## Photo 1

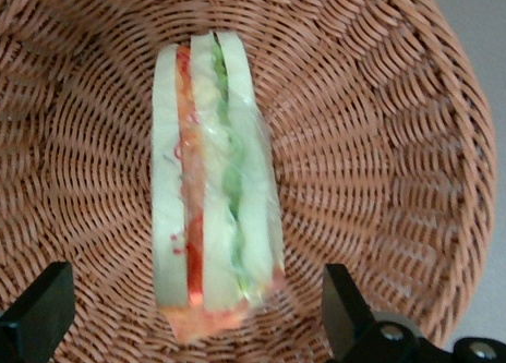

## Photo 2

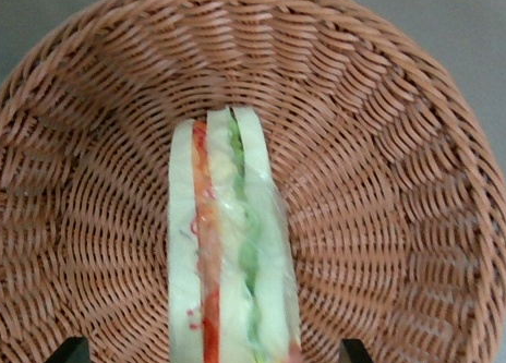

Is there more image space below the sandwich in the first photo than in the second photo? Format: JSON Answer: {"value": "yes"}
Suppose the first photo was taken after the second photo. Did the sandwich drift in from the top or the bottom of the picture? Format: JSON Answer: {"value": "the bottom"}
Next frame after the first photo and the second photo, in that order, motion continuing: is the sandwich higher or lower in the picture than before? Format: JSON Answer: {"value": "lower"}
